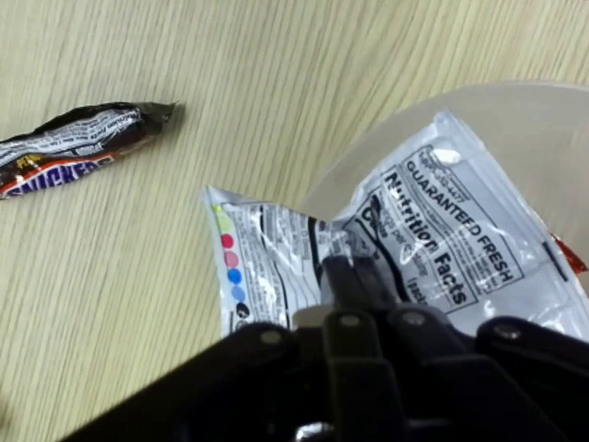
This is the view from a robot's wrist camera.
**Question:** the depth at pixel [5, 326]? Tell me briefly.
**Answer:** Pixel [5, 326] sits about 36.6 cm away.

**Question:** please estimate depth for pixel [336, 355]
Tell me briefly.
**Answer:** 11.0 cm, roughly.

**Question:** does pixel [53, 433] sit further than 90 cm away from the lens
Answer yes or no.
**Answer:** No

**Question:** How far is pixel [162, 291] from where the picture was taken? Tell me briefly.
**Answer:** I'd say 35.1 cm.

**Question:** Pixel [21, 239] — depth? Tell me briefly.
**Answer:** 35.5 cm, roughly.

